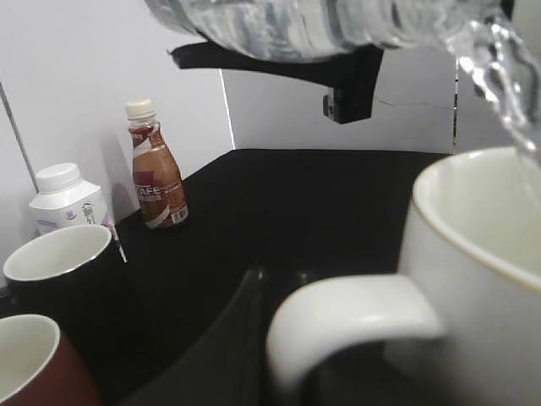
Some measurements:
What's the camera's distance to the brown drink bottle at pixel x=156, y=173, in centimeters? 50.3
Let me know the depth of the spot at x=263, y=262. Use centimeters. 43.0
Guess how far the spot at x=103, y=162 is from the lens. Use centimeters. 54.1
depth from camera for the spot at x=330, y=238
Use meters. 0.458
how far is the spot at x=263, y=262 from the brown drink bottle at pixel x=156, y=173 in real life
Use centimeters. 17.7
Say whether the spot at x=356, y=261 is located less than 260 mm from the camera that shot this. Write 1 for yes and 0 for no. 0
